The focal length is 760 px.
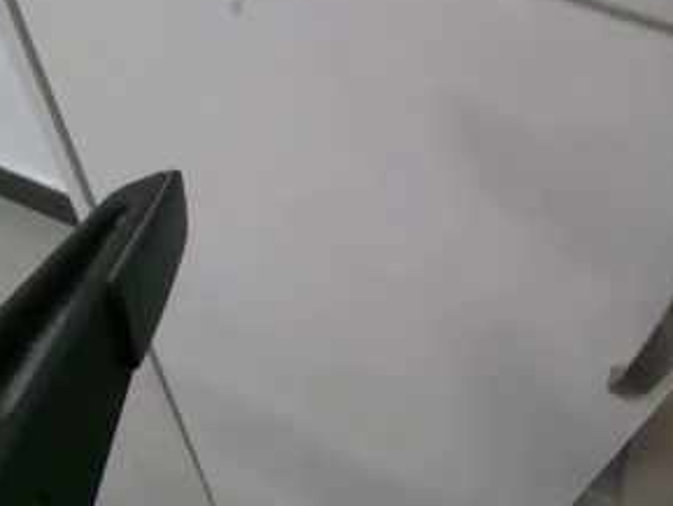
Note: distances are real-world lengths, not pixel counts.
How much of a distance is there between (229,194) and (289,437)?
10.69 inches

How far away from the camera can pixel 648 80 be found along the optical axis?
0.206 m

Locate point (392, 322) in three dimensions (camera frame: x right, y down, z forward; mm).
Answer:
(27, 33, 368)

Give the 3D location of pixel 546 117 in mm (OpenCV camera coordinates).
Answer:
(65, -42, 232)

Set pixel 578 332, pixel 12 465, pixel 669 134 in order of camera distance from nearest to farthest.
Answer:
pixel 12 465
pixel 669 134
pixel 578 332

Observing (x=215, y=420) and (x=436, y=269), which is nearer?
(x=436, y=269)

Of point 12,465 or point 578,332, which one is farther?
point 578,332

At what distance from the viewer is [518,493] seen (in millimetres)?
473

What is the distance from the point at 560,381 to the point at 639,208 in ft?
0.420

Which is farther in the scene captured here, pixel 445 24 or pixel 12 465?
pixel 445 24

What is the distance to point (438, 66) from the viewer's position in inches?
9.27

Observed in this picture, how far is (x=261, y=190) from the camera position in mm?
325

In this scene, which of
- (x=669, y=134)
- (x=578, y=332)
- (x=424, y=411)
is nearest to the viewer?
(x=669, y=134)

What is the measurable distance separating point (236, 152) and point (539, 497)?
0.975 feet

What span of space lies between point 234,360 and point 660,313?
27.7 cm

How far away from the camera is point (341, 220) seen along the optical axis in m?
0.319

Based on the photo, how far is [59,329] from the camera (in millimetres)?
95

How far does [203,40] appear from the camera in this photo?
271 millimetres

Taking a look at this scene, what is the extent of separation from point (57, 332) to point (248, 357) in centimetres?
37.9

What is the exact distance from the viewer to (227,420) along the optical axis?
0.581 metres

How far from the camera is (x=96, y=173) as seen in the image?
37.0 centimetres

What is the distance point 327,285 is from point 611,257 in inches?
5.64

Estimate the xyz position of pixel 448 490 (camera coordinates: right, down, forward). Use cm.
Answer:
(7.7, 16.2, 52.2)
